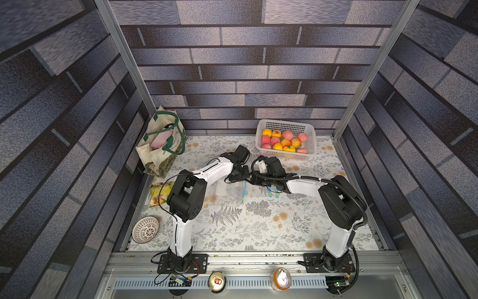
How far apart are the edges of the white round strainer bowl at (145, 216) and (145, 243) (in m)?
0.114
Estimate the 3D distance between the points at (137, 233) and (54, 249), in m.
0.293
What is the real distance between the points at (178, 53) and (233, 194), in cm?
75.3
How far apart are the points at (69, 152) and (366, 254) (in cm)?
121.1
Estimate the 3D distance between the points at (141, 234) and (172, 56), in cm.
84.4
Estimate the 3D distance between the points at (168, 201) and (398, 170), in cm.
92.6
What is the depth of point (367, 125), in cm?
97.3
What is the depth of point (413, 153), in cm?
70.5
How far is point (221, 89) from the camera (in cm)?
101.9
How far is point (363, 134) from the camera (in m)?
1.013
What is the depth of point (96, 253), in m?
0.696
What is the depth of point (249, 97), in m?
1.060
